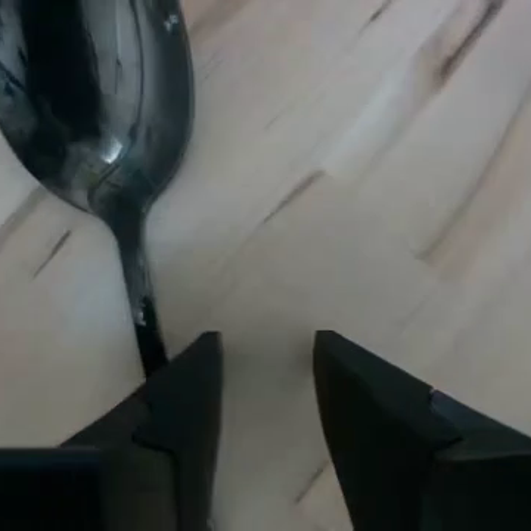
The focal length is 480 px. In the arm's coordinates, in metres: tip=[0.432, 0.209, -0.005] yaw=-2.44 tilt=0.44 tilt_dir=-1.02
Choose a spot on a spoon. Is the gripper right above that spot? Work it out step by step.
Spoon: pixel (80, 59)
Where the gripper would land: (265, 353)
Gap right in the picture ≈ -0.036 m
Gap up in the picture ≈ 0.053 m
Picture right, in the arm's axes = (cos(yaw), sin(yaw)) = (cos(-2.44), sin(-2.44)) = (-0.764, -0.645)
Picture up, in the arm's axes = (-sin(yaw), cos(yaw)) = (0.645, -0.764)
Move = gap right · picture right + gap up · picture up = -0.036 · (-0.764, -0.645) + 0.053 · (0.645, -0.764) = (0.062, -0.017) m
Target = tip + move = (0.432, 0.209) + (0.062, -0.017) = (0.494, 0.192) m
Distance to move = √(0.062² + (-0.017)²) = 0.064 m
Lined up (within 0.02 m)? 0.064 ≥ 0.02, so no
